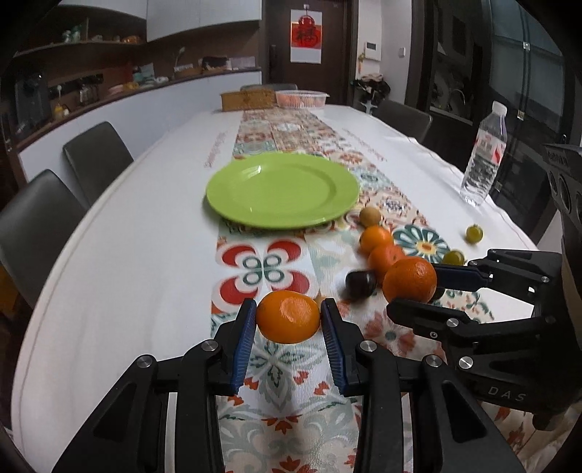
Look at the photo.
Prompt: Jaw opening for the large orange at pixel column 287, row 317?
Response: The large orange at pixel column 287, row 317: about 34 millimeters.

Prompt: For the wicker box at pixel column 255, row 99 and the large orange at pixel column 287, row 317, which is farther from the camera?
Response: The wicker box, it's more distant.

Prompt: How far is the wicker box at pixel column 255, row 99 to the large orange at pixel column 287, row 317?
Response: Looks like 1069 millimeters.

